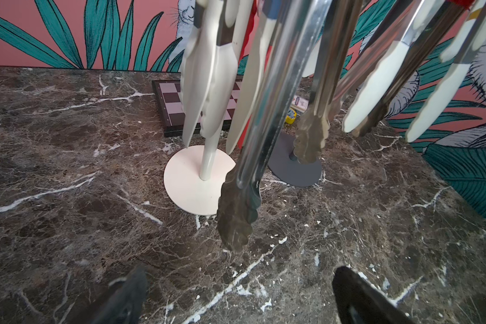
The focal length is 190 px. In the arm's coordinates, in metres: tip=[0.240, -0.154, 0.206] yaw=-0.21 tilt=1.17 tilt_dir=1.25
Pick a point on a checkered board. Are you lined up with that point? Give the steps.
Checkered board: at (165, 88)
Going straight down, the gripper lands at: (198, 311)
Offset right in the picture ≈ -0.118 m
Offset up in the picture ≈ 0.373 m
Picture right, in the arm's axes = (cos(yaw), sin(yaw)) = (cos(-0.21), sin(-0.21)) = (0.978, -0.208)
Picture up, in the arm's axes = (-sin(yaw), cos(yaw)) = (0.208, 0.978)
Move = offset right × picture right + offset up × picture up = -0.118 × (0.978, -0.208) + 0.373 × (0.208, 0.978) = (-0.038, 0.389) m
New position = tip + move = (0.240, -0.154) + (-0.038, 0.389) = (0.202, 0.235) m
Distance to move = √((-0.038)² + 0.389²) = 0.391 m
Lined up (within 0.02 m)? 0.391 ≥ 0.02, so no
